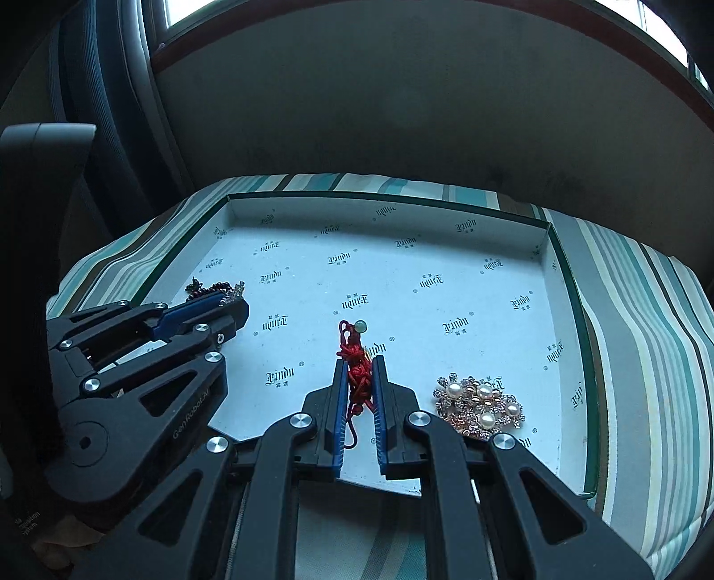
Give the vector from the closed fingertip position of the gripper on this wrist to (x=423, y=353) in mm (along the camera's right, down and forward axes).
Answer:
(39, -2, 39)

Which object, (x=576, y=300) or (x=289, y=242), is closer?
(x=576, y=300)

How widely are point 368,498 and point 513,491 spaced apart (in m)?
0.097

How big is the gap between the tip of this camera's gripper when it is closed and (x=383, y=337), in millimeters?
53

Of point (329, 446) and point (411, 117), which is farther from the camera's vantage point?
point (411, 117)

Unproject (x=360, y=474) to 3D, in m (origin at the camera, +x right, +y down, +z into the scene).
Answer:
(0.000, 0.093, 0.123)

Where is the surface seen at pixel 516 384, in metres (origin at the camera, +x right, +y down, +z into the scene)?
(0.098, 0.054, 0.146)

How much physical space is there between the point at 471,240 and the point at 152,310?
248 millimetres

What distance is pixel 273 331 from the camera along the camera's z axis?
0.618 ft

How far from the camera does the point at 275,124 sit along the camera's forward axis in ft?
1.785

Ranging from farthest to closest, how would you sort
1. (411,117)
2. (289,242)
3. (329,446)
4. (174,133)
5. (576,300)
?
(174,133) > (411,117) > (289,242) > (576,300) > (329,446)

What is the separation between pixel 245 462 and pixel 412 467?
4.7cm

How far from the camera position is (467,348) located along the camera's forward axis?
0.167 meters

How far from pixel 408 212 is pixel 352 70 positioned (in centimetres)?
43.1

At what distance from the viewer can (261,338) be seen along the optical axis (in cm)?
18.5

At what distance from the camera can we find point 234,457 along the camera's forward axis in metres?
0.063

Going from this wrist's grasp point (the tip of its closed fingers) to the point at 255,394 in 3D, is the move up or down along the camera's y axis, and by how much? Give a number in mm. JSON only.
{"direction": "down", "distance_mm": 24}

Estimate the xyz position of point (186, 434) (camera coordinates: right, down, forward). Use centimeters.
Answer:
(-5.4, 4.2, 6.4)

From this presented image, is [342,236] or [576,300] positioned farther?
[342,236]

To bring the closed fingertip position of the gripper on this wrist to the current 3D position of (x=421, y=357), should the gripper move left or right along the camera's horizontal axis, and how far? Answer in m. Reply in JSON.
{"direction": "right", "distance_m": 0.038}

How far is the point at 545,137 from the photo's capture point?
1.307ft

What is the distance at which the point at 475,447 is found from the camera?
69 millimetres

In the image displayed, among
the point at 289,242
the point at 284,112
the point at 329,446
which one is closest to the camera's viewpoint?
the point at 329,446

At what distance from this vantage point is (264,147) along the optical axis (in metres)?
0.600

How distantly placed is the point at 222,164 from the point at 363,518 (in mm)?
856

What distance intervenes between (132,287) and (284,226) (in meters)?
0.204

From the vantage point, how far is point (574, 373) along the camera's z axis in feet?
0.421
